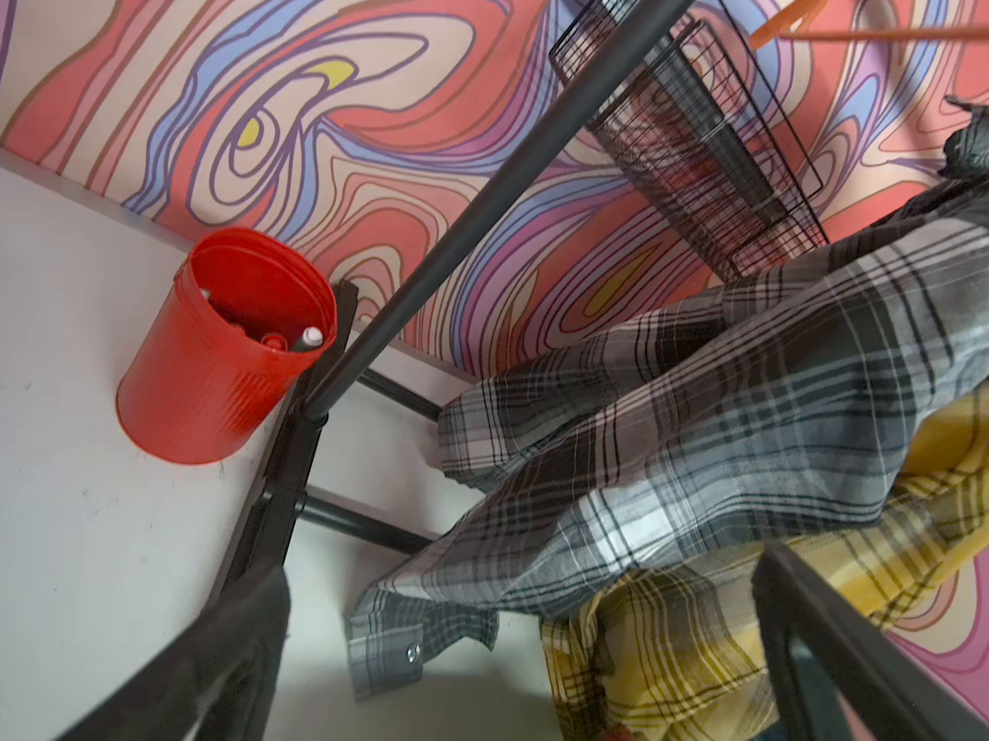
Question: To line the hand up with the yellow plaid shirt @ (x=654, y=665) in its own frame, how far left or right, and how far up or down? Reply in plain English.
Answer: The alignment correction needed for the yellow plaid shirt @ (x=654, y=665) in the end effector's frame is 123 millimetres to the right and 314 millimetres down.

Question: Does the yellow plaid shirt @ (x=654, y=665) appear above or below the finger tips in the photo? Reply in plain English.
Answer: The yellow plaid shirt @ (x=654, y=665) appears below the finger tips in the photo.

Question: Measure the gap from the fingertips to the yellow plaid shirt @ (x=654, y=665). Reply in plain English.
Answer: Straight-line range from the fingertips to the yellow plaid shirt @ (x=654, y=665): 372 millimetres.

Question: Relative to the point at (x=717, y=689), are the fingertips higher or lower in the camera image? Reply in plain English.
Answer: The fingertips are higher in the camera image.

